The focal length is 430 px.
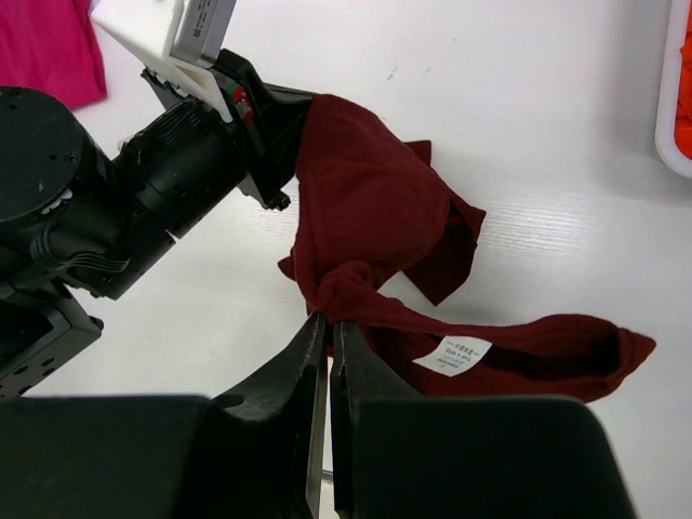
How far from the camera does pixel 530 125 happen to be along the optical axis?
0.484m

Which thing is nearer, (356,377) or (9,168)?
(356,377)

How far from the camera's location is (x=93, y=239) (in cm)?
19.6

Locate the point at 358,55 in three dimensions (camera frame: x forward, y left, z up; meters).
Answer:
(0.528, -0.013, 0.257)

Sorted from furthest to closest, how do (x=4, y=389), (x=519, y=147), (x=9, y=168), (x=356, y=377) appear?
(x=519, y=147) > (x=4, y=389) > (x=9, y=168) > (x=356, y=377)

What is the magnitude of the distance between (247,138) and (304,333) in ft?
0.505

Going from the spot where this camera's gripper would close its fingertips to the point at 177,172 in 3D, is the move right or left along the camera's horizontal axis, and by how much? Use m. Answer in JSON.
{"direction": "left", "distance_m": 0.083}

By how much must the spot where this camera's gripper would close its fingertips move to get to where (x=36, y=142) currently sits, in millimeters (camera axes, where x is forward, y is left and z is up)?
(13, 115, 66)

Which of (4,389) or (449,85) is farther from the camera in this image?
(449,85)

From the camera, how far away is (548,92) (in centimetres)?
47.9

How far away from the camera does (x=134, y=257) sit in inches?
8.78

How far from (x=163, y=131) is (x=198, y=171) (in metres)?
0.026

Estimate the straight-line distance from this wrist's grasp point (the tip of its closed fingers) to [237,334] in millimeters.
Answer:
451

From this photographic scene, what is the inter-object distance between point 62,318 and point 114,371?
0.466 metres

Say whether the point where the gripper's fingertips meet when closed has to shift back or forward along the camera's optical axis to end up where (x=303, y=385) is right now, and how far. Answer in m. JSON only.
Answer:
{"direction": "back", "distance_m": 0.066}

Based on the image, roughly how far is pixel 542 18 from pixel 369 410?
0.575 m

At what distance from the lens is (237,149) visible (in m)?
0.240

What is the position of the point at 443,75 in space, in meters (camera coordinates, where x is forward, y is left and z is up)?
(0.505, -0.114, 0.223)

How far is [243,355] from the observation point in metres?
0.568

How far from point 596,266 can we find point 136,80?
0.645 metres

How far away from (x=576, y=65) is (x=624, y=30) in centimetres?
5.8

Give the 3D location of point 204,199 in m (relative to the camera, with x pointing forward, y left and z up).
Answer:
(0.238, 0.080, 0.035)

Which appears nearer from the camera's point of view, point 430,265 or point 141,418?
point 141,418

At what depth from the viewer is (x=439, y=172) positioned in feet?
1.665

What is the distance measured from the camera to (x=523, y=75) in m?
0.485

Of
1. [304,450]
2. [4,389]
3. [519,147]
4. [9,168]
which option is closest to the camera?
[304,450]

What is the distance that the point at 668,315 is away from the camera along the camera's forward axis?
17.96 inches
